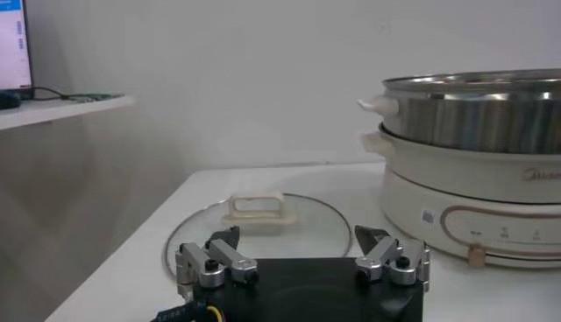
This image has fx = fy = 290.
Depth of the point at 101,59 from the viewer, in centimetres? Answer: 73.6 centimetres
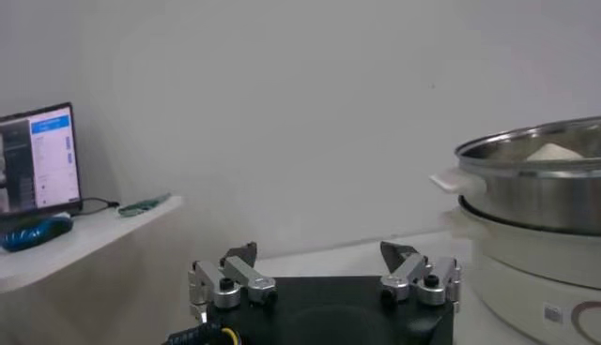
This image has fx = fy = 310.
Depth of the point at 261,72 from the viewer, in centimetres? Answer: 70.2 centimetres
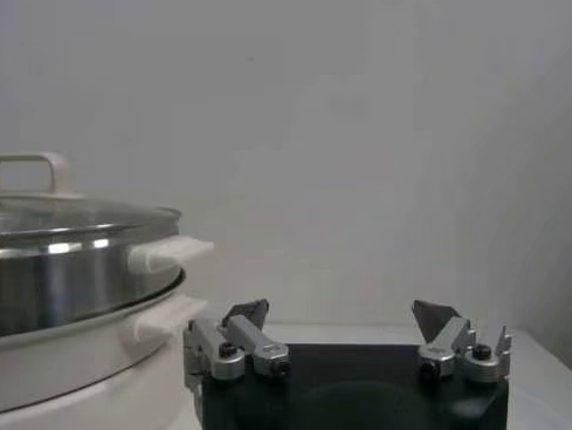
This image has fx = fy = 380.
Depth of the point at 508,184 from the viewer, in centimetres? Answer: 60.3 centimetres
